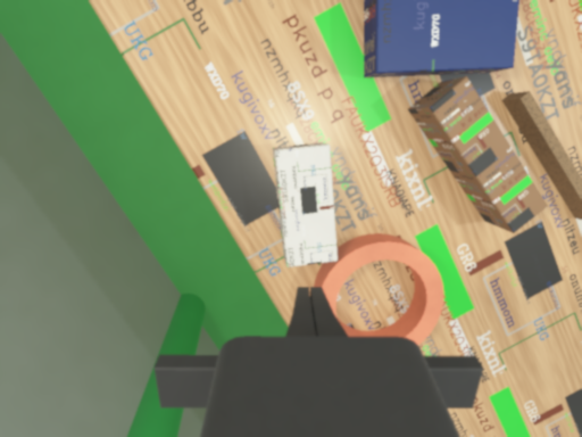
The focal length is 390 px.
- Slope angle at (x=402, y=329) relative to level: 89 deg
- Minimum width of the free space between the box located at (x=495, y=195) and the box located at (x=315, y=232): 7.1 centimeters
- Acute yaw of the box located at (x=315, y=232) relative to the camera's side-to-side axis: 85 deg
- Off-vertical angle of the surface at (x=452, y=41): 90 deg
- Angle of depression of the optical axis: 75 deg
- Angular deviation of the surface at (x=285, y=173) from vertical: 90 deg
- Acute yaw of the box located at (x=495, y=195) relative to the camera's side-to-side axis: 50 deg
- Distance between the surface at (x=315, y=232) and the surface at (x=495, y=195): 13.5 centimeters
